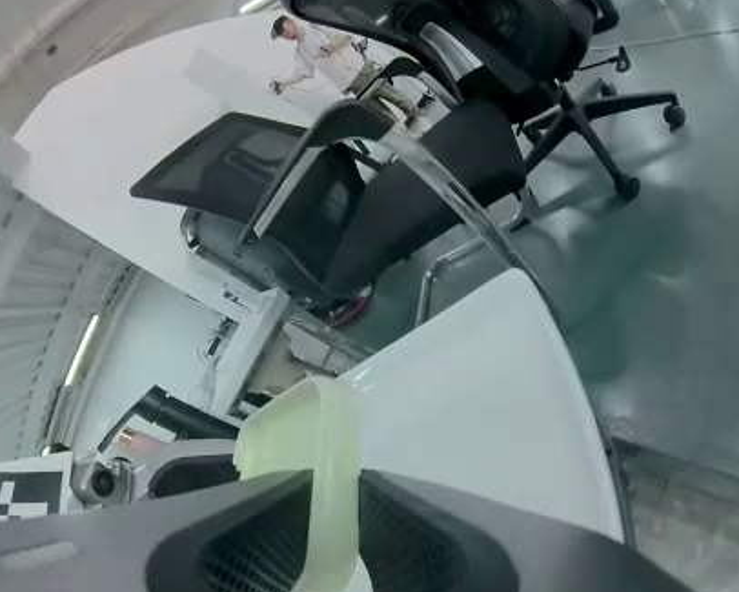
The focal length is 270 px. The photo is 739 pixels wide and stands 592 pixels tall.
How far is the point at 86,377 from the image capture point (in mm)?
3052

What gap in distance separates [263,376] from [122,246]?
4.252 feet

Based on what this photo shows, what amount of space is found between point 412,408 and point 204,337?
4.99 m

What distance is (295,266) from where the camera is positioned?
133.4cm

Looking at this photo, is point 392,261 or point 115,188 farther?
point 115,188

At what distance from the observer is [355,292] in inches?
24.26

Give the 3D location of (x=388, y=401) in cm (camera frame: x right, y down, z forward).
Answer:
(1.6, 8.1, 20.0)

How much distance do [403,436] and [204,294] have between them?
1700 millimetres

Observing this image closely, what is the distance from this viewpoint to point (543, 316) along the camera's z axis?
14.6cm

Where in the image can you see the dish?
(310, 459)

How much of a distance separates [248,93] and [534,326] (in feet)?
7.67

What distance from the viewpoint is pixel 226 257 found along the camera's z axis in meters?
1.40

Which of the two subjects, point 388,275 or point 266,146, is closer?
point 266,146

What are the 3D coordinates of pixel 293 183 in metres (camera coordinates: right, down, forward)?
(-0.112, -0.176, 0.403)

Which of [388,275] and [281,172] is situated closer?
[281,172]

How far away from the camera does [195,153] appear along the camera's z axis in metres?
0.60

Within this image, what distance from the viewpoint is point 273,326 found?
876 millimetres

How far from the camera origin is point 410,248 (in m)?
0.48
